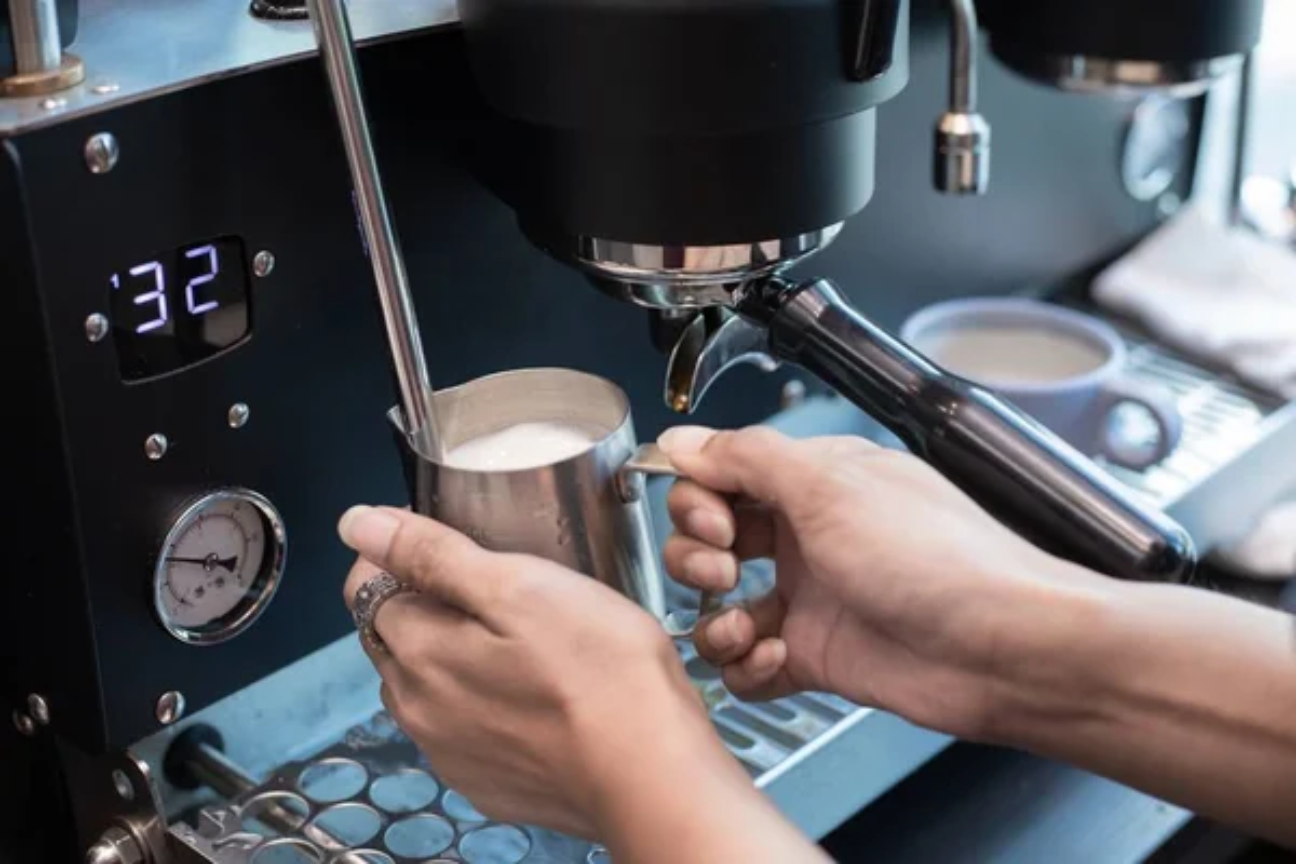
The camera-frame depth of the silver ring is 812 mm.
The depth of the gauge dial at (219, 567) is 855 mm.
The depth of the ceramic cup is 1091 mm.
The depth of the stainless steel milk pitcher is 783 mm.
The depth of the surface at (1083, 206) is 1157 mm.
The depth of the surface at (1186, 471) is 1031 mm.
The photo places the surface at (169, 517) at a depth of 828 mm.
